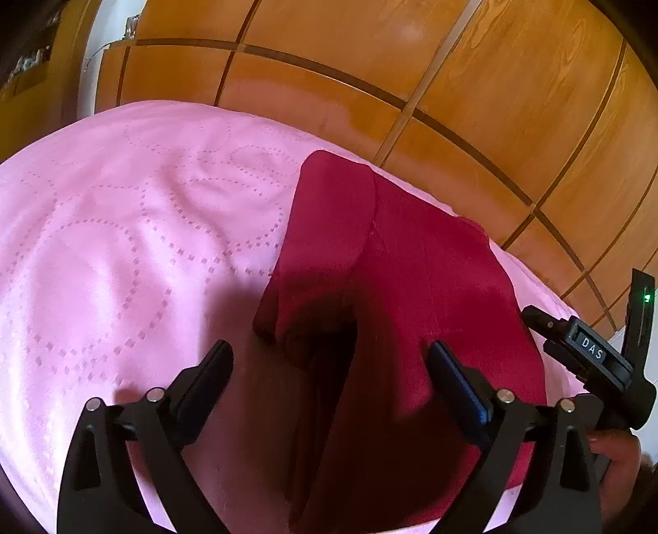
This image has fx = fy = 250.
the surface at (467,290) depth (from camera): 15.9 centimeters
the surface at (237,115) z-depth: 34.5 centimeters
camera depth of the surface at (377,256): 14.4 centimeters
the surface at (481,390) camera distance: 7.2 centimeters
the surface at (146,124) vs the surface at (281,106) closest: The surface at (146,124)
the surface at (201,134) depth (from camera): 26.0 centimeters
